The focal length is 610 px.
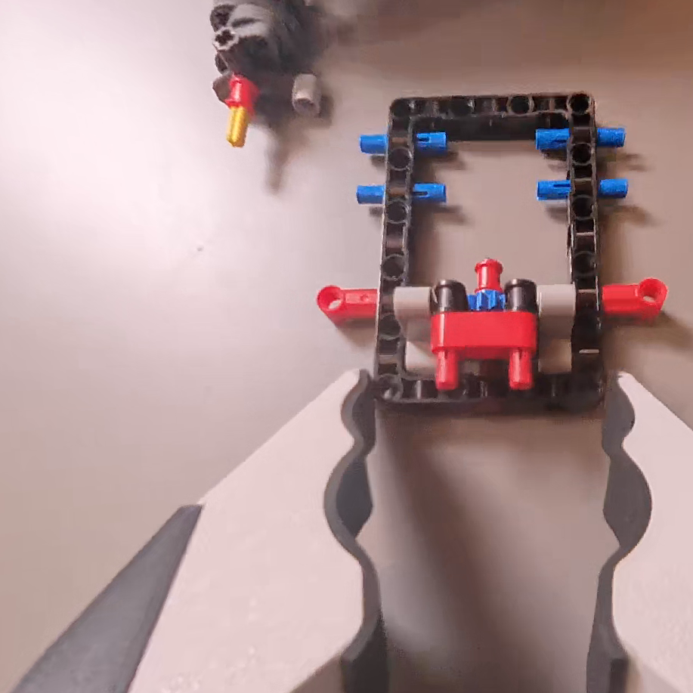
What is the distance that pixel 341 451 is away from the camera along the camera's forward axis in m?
0.104

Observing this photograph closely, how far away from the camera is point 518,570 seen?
134 mm

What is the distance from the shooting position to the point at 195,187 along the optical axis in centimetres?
19.6

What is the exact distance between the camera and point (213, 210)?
0.192m

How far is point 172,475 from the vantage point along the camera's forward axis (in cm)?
16.6

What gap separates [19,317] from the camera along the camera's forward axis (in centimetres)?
19.4

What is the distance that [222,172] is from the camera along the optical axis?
196 millimetres
